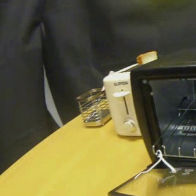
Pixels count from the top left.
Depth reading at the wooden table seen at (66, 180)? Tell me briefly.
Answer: Somewhere near 41.8 cm.
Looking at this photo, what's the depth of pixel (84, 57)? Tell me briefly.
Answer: Pixel (84, 57) sits about 95.9 cm away.
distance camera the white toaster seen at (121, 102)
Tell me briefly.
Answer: Somewhere near 44.4 cm.
